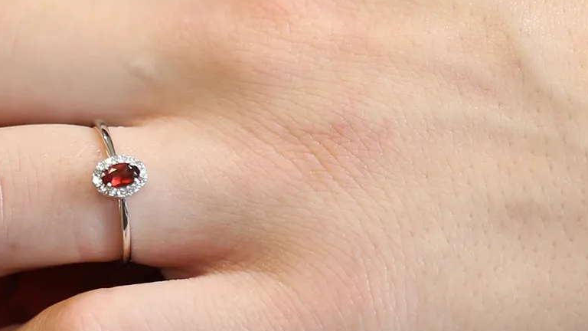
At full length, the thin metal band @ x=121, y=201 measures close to 1.8 cm.
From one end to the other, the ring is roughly 1.8 cm.
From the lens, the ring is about 18.3 cm away.
